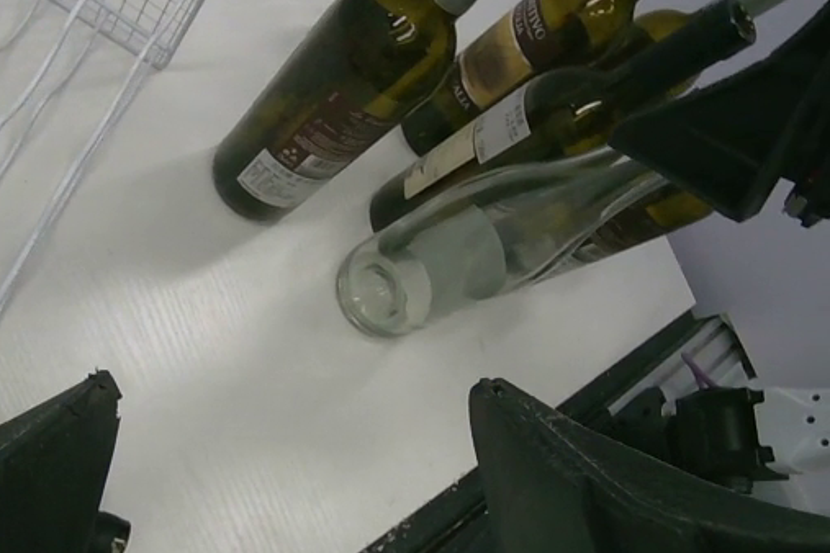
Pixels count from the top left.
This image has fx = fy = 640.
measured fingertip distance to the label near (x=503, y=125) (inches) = 13.2
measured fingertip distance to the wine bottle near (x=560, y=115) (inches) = 12.9
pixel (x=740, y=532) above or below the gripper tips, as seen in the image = below
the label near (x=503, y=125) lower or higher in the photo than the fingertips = higher
